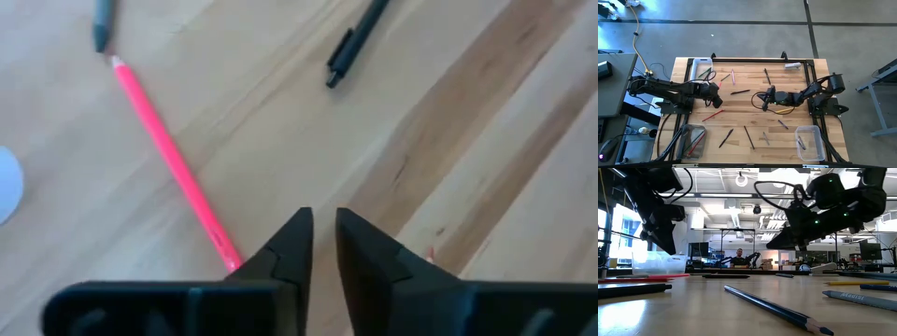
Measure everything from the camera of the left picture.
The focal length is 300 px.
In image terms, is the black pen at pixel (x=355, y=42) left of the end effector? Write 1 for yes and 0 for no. 0
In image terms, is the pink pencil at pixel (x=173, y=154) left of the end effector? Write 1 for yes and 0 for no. 1
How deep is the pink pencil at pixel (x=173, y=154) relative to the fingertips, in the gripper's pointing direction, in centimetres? approximately 6.1 cm
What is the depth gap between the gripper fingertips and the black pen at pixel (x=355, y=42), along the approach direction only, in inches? approximately 4.3 in
